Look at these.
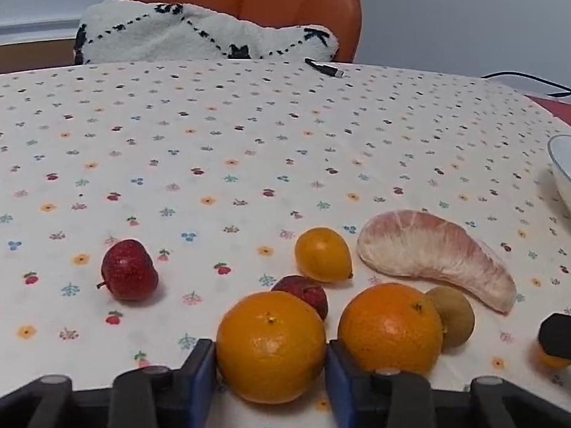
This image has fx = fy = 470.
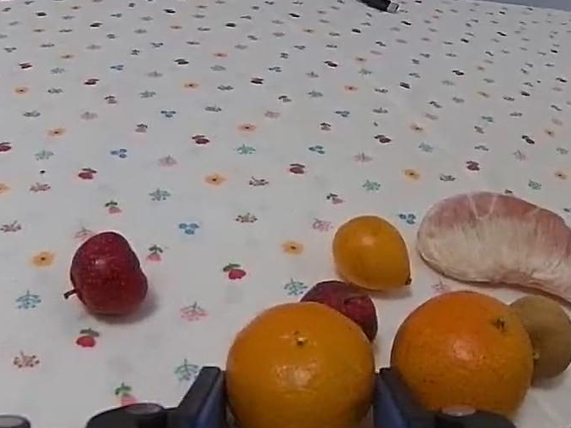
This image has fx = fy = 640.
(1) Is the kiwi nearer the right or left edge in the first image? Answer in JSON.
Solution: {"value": "right"}
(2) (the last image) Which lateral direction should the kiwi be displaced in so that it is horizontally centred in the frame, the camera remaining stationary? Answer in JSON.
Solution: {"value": "left"}
